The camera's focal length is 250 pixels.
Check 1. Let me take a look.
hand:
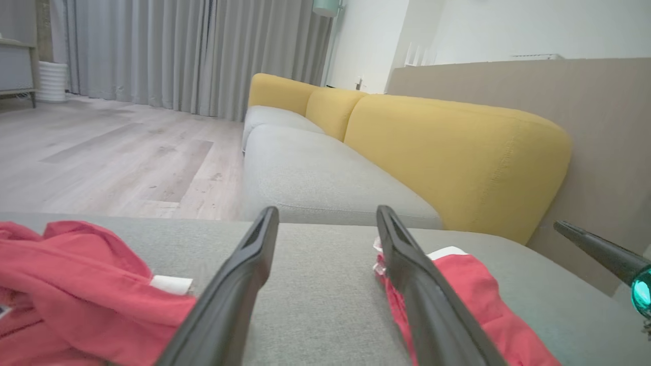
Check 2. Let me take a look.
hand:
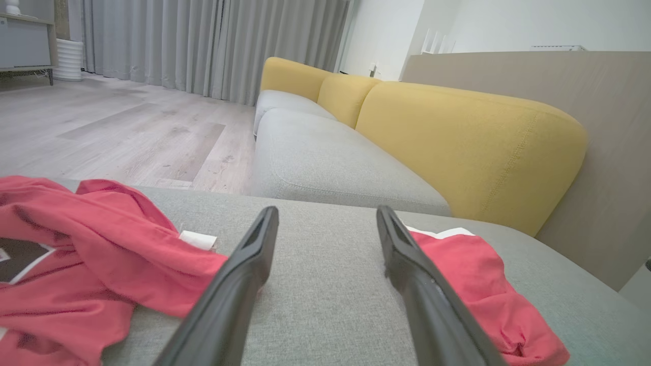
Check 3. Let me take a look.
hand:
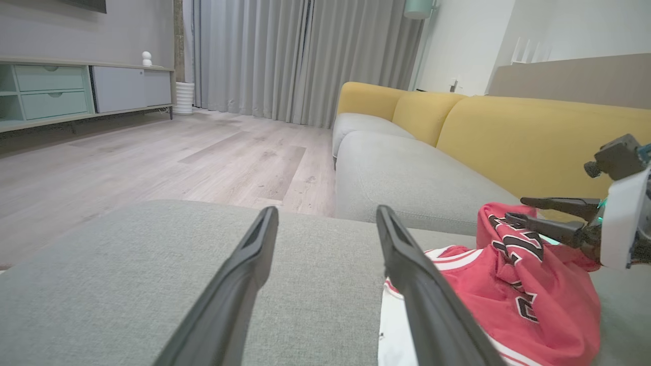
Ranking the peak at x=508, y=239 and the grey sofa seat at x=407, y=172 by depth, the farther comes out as the grey sofa seat.
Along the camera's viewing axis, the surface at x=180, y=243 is 30.2 centimeters out.
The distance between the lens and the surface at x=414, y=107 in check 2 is 109.1 centimeters.
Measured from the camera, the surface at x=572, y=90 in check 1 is 76.2 centimeters away.
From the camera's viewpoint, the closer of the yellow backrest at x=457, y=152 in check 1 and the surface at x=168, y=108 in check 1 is the yellow backrest at x=457, y=152 in check 1.
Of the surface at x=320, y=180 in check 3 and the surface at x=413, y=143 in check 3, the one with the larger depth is the surface at x=320, y=180 in check 3.
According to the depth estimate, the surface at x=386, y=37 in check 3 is 315.0 centimeters from the camera.
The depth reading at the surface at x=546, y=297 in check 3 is 23.2 centimeters.
